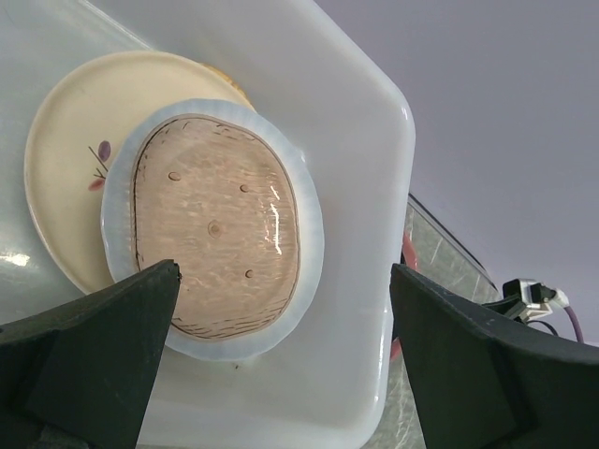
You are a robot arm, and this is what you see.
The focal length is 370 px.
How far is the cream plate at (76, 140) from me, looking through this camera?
0.237 m
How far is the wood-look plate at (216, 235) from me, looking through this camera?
0.260 m
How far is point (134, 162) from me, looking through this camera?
0.210 m
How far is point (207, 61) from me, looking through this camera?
0.337 m
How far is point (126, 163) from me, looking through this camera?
0.207 m
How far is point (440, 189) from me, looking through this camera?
0.542 m
